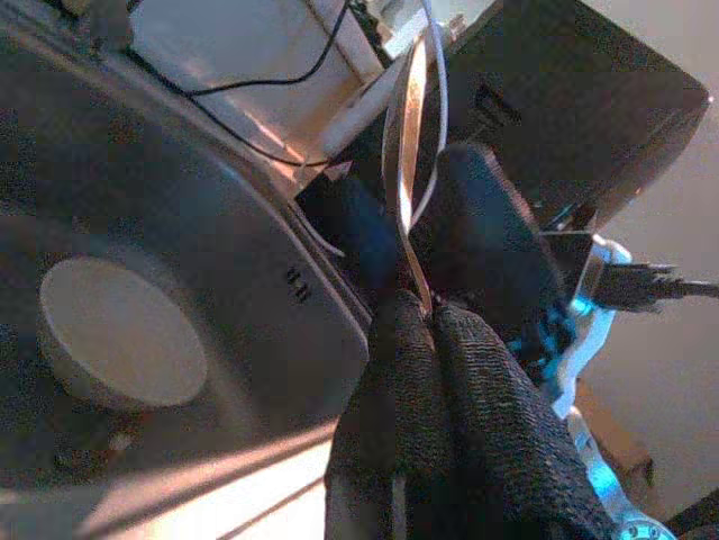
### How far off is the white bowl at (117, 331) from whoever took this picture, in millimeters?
387

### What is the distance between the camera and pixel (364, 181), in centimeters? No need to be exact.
59

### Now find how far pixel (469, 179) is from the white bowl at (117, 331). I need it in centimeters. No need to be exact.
35

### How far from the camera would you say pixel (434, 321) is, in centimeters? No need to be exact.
9

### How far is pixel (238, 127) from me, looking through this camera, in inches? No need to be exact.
24

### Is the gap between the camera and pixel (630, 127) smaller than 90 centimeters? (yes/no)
Yes

